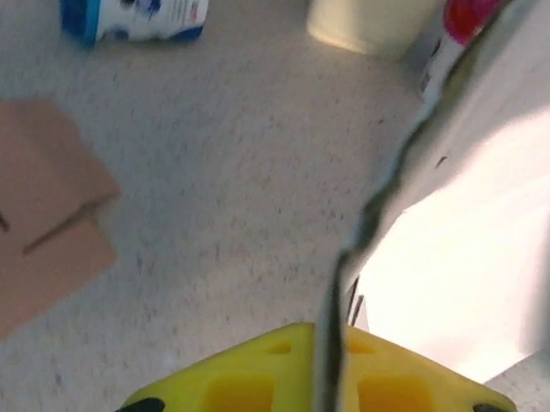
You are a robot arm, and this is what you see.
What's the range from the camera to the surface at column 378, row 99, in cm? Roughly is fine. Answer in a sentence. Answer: Looking through the camera, the surface at column 378, row 99 is about 47 cm away.
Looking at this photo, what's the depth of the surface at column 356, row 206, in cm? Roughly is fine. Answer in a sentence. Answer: In this image, the depth of the surface at column 356, row 206 is roughly 41 cm.
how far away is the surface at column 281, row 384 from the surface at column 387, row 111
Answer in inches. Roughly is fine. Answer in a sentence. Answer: The 3D distance between the surface at column 387, row 111 and the surface at column 281, row 384 comes to 17 in.
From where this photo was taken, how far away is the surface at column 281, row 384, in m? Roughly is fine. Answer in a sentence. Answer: The camera is separated from the surface at column 281, row 384 by 0.07 m.
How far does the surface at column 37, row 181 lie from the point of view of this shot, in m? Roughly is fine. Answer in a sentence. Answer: The surface at column 37, row 181 sits 0.34 m from the camera.
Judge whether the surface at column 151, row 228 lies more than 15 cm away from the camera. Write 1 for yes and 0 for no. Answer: 1
